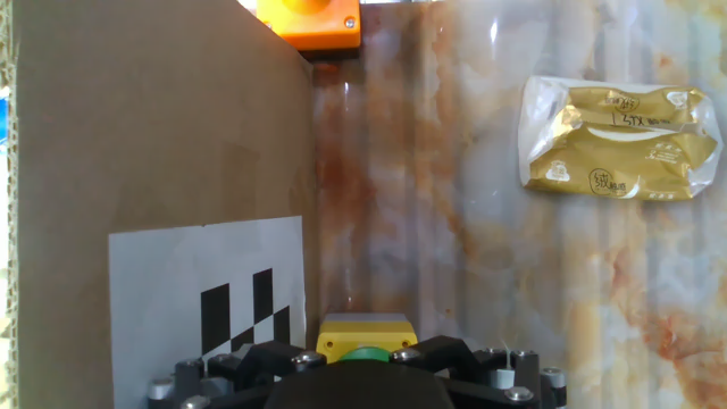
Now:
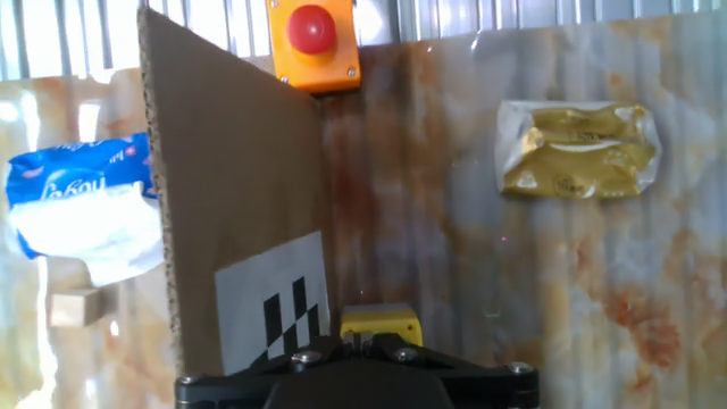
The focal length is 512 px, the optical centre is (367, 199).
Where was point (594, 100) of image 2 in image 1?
[640, 83]
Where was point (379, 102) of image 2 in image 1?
[383, 72]
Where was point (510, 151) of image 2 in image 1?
[539, 134]
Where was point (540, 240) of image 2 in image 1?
[568, 248]
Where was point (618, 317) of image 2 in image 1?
[660, 348]
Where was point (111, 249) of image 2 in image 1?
hidden
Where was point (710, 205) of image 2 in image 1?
out of view
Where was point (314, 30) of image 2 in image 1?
out of view
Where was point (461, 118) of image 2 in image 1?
[480, 96]
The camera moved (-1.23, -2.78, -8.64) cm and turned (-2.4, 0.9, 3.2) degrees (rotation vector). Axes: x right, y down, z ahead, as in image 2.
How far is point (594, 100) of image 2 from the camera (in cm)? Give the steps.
Match in image 1: (640, 83)
Lens distortion: small
Without the rotation = (640, 83) rotated by (2.4, -0.9, -3.2) degrees = (625, 46)
Shift in y = 46 - 100 = -54 px
Pixels from centre = 46 - 199 = -153 px
Depth = (focal length * move down - pixels from centre * move ahead) / shift = (512 * (-2.78) - (-153) * (-8.64)) / (-54) = (-1423.36 - 1321.92) / (-54) = -2745.28 / (-54) = 50.8 cm
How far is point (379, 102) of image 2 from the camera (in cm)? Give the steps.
Match in image 1: (383, 72)
Lens distortion: small
Without the rotation = (383, 72) rotated by (2.4, -0.9, -3.2) degrees = (367, 49)
Shift in y = 49 - 102 = -53 px
Pixels from centre = 49 - 199 = -150 px
Depth = (focal length * move down - pixels from centre * move ahead) / shift = (512 * (-2.78) - (-150) * (-8.64)) / (-53) = (-1423.36 - 1296) / (-53) = -2719.36 / (-53) = 51.3 cm
